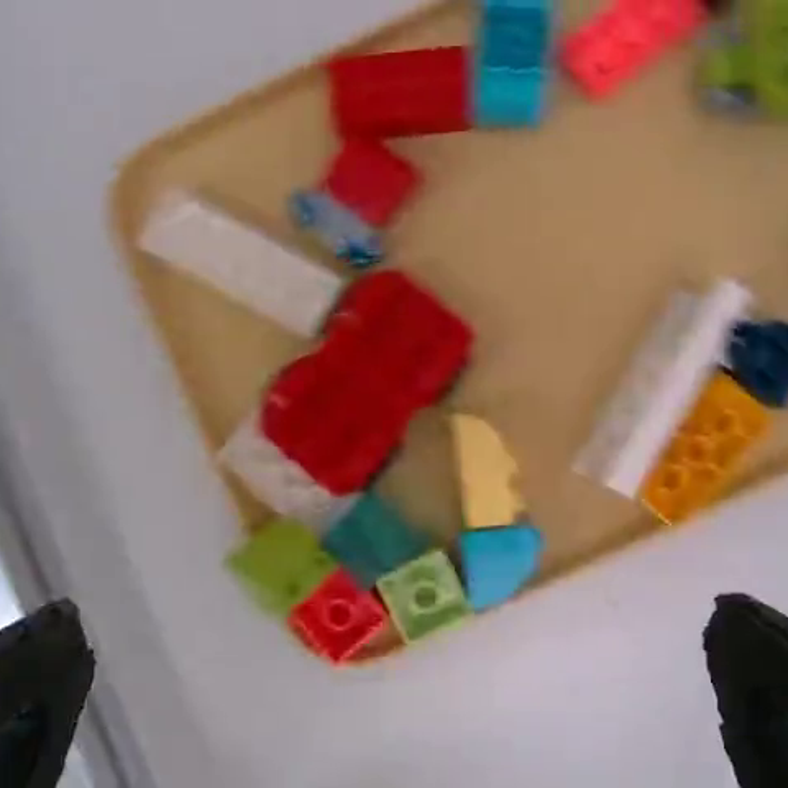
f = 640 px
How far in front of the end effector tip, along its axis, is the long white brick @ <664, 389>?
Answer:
~6.4 inches
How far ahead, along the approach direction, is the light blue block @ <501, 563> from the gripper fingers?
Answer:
~5.5 inches
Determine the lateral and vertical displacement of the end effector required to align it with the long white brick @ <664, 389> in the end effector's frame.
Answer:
right by 4.2 inches, down by 1.4 inches
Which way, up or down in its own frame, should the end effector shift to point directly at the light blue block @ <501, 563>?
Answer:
down
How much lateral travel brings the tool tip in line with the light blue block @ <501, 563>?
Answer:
right by 1.7 inches
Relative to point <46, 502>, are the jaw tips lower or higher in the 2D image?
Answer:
lower
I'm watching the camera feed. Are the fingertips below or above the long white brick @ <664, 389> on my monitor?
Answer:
below
